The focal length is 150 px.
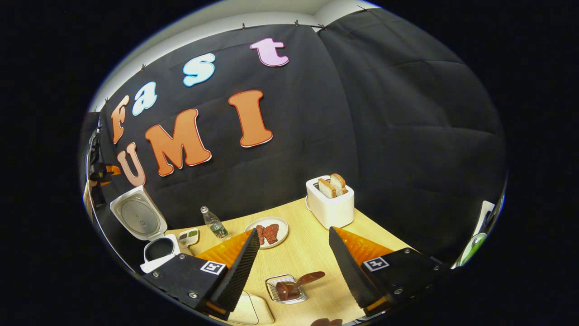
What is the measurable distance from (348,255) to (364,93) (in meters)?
0.808

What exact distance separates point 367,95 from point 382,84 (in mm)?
118

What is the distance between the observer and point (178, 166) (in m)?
0.574

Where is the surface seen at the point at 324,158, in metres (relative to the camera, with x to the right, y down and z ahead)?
(0.180, -0.049, 0.777)

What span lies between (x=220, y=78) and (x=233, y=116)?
25.0 centimetres

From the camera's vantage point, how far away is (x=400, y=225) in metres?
0.587

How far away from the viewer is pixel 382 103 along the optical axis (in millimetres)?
544

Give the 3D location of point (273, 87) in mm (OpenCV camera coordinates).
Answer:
(-86, -431, 601)

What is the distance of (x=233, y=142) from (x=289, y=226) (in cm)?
49.4

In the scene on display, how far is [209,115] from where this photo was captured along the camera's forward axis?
1.833ft

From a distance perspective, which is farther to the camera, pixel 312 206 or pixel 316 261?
pixel 312 206

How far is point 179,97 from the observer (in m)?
0.475

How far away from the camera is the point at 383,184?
2.219ft

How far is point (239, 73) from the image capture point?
1.747ft

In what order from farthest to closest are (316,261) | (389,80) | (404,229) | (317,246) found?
(404,229), (389,80), (317,246), (316,261)

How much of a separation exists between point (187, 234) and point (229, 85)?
3.053 feet

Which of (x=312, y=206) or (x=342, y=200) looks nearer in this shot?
(x=342, y=200)

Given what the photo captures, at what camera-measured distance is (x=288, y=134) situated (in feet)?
2.263

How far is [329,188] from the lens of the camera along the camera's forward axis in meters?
0.456

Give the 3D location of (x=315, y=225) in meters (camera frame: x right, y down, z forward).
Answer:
(0.093, 0.268, 0.526)

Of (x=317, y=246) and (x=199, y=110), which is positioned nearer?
(x=317, y=246)

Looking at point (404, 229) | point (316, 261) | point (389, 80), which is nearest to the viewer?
point (316, 261)

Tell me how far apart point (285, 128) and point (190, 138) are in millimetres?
471
